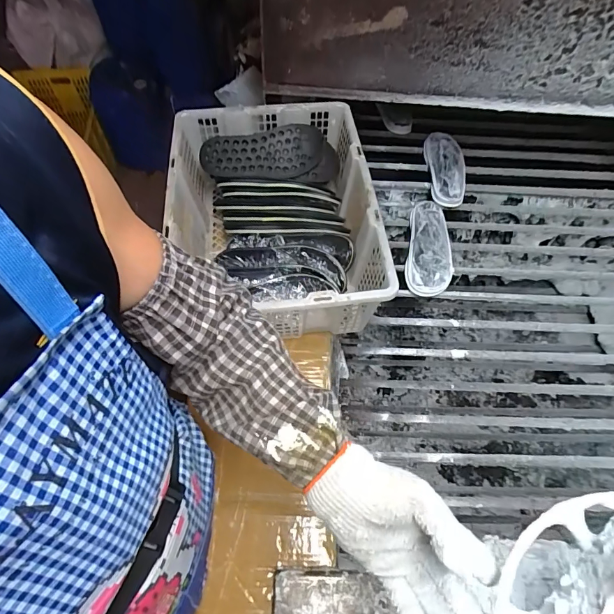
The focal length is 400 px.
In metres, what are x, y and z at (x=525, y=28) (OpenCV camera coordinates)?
(0.396, -0.504, 0.722)

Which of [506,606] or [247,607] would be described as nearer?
[506,606]

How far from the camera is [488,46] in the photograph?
752mm

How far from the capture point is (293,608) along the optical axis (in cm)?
50.3

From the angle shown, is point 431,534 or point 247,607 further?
point 247,607

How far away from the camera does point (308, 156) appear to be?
0.808 metres

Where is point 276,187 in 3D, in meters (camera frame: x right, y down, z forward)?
(-0.060, -0.238, 0.793)

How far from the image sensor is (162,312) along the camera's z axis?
33.2 centimetres

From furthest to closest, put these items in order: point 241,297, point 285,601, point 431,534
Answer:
point 285,601 > point 241,297 > point 431,534

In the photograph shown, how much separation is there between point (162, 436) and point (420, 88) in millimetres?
833

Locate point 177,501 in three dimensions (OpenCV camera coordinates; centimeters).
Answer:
(-11.3, 17.0, 34.9)

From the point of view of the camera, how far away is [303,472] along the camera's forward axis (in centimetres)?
35.7

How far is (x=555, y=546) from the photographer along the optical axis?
0.515 meters

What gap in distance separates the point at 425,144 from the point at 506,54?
317mm

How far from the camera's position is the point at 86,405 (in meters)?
0.241

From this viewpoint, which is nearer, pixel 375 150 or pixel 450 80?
pixel 450 80

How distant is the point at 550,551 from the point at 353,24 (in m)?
0.888

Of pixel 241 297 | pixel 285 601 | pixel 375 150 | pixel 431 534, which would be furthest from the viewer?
pixel 375 150

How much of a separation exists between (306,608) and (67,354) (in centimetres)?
46.7

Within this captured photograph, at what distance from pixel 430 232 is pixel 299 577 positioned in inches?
27.22

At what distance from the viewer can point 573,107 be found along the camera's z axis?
0.817m

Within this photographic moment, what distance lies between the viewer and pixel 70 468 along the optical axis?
226mm

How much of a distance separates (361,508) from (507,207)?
934 millimetres
